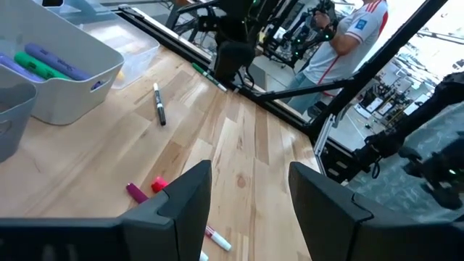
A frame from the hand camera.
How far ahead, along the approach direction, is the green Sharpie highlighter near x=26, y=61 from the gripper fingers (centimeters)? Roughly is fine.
27
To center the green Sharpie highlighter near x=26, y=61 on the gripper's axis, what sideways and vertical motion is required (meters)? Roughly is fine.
left: 0.32, then up: 0.04
